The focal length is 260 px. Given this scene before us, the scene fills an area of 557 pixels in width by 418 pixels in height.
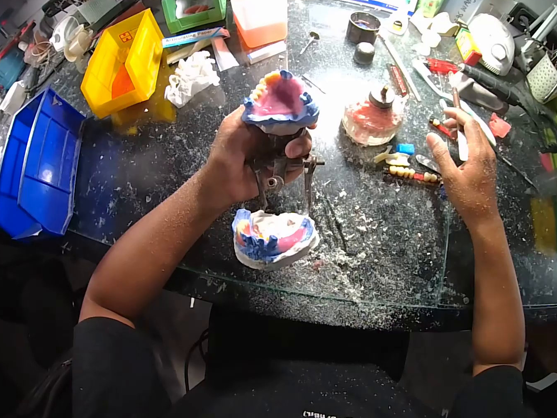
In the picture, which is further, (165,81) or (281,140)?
(165,81)

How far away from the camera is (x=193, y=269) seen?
29.0 cm

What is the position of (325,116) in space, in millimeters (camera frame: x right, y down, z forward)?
(61, -124, 320)

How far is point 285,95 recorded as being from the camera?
0.218 metres

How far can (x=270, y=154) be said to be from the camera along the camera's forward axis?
0.779ft

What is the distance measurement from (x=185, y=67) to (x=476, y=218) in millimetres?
437

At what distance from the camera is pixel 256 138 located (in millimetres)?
243

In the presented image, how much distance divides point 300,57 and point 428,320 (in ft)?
1.358

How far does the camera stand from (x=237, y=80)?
0.337 m

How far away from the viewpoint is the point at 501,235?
0.681 feet

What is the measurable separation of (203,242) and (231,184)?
0.093 meters

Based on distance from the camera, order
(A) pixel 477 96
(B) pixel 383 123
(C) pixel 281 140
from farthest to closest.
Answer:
1. (A) pixel 477 96
2. (B) pixel 383 123
3. (C) pixel 281 140

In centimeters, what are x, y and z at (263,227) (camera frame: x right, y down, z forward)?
(-1.2, 1.5, 21.2)

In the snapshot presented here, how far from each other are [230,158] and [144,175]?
0.551 feet

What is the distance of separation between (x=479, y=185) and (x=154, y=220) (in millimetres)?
344

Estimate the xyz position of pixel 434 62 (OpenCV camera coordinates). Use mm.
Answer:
(253, -251, 317)

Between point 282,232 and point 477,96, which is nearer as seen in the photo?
point 282,232

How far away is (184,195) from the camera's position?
243mm

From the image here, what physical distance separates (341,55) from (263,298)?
36.6cm

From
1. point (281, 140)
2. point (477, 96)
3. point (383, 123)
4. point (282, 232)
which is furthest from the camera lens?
point (477, 96)

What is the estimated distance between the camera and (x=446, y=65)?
31.7 centimetres

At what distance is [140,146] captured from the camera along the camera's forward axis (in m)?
0.326

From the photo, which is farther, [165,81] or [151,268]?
[165,81]
